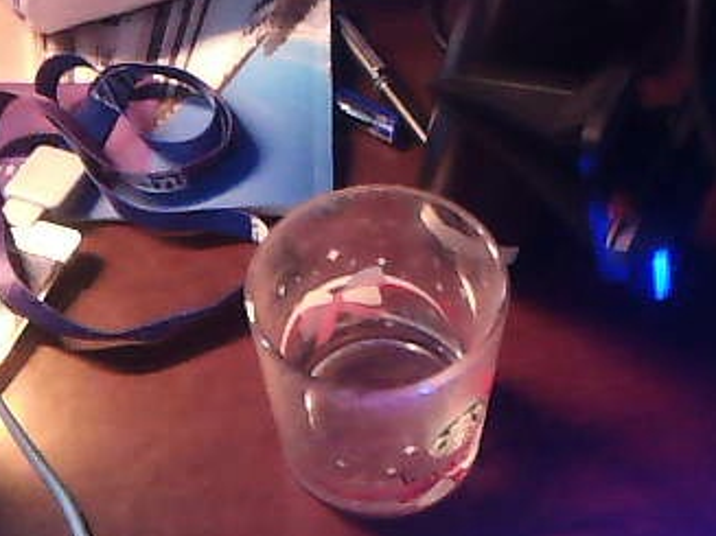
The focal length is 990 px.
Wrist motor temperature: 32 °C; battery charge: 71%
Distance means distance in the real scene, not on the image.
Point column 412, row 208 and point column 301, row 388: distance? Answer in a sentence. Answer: I get 3 in.
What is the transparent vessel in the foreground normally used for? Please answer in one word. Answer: Drinking
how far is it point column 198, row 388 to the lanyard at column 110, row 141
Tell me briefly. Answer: Close to 5 in.
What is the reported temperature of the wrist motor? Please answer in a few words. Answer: 32 °C
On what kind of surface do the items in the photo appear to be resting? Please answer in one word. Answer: Desk
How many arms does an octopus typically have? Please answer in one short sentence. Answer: An octopus typically has eight arms.
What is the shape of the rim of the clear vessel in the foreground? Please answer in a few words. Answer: Round, like a circle
